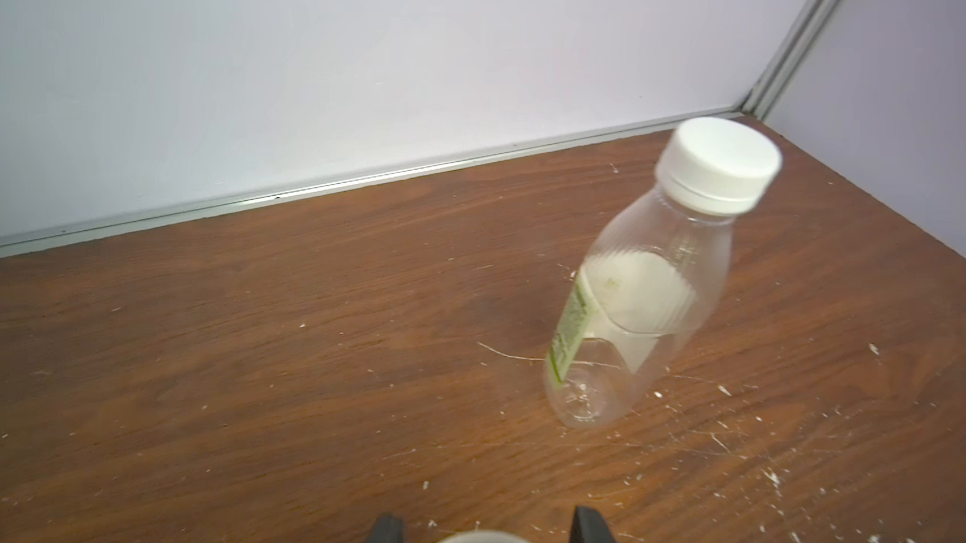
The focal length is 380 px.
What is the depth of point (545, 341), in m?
0.334
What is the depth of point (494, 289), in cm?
36.3
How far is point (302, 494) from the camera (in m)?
0.251
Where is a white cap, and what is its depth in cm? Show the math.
Location: (717, 165)
Endpoints: (669, 140), (764, 193)
Size in the image = √((764 - 669)² + (193 - 140)²) = 109 px
Real size ≈ 4.1 cm
Depth = focal length × real size / size in the image = 380 × 4.1 / 109 = 14.3 cm
